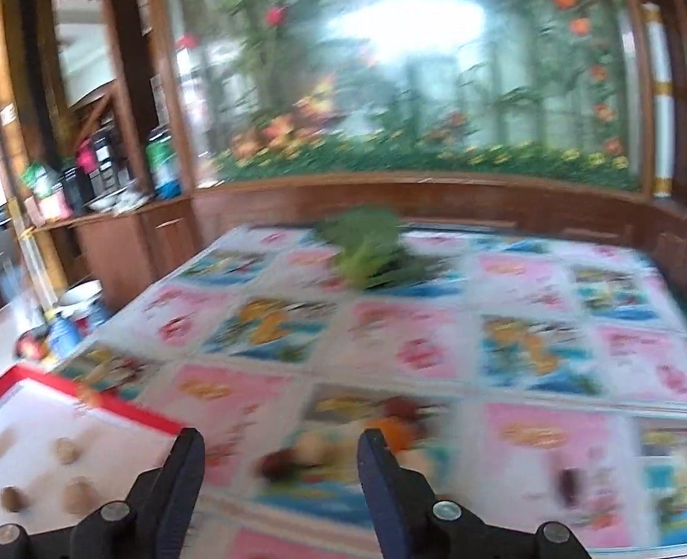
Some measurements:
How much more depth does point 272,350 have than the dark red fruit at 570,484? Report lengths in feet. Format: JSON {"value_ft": 0.6}
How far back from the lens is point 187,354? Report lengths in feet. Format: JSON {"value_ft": 1.2}
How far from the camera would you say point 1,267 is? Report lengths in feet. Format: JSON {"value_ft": 8.8}
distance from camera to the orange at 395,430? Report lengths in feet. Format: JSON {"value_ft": 0.8}
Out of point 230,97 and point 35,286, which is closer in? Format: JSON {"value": "point 230,97"}
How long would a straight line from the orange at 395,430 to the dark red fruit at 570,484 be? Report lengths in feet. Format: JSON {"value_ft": 0.4}
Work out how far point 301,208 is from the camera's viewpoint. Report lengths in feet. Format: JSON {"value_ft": 4.5}
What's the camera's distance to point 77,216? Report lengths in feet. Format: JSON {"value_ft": 4.7}
